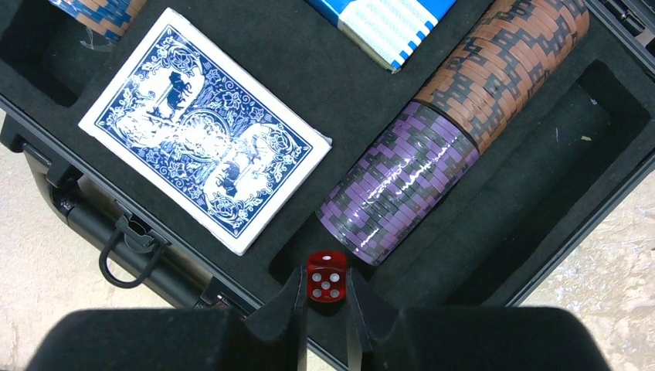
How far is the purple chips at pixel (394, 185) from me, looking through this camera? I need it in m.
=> 0.138 m.
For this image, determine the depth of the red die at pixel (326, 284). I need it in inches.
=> Close to 5.5 in.
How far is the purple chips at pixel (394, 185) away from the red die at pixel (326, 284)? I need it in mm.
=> Roughly 49 mm in a straight line.
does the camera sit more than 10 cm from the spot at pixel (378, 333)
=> no
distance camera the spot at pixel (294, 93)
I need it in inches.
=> Estimated at 5.9 in.
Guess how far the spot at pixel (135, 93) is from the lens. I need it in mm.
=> The camera is 143 mm from the spot at pixel (135, 93).
